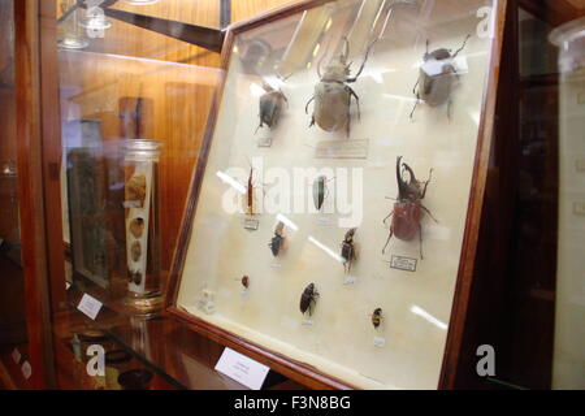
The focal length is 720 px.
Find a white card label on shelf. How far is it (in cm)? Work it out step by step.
Pixel: (242, 369)
Edge pixels: (220, 358), (263, 380)
Apparent size = √((263 - 220)² + (380 - 358)²) = 48 px
True size ≈ 5.9 cm
Depth = focal length × true size / apparent size = 720 × 5.9 / 48 = 88.5 cm
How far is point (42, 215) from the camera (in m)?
1.012
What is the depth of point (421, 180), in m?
0.817
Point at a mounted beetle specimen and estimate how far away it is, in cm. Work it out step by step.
Pixel: (408, 207)
Edge pixels: (410, 167), (420, 258)
Apparent size = √((420 - 410)² + (258 - 167)²) = 92 px
True size ≈ 10.3 cm
Depth = focal length × true size / apparent size = 720 × 10.3 / 92 = 80.6 cm
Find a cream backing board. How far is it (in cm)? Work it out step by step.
Pixel: (147, 222)
Edge pixels: (135, 293), (143, 161)
Apparent size = √((143 - 135)² + (293 - 161)²) = 132 px
True size ≈ 21.0 cm
Depth = focal length × true size / apparent size = 720 × 21.0 / 132 = 114.5 cm
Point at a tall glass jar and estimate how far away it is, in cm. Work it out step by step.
Pixel: (143, 224)
Edge pixels: (139, 139), (146, 315)
Apparent size = √((146 - 139)² + (315 - 139)²) = 176 px
True size ≈ 27.9 cm
Depth = focal length × true size / apparent size = 720 × 27.9 / 176 = 114.1 cm
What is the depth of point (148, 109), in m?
1.206
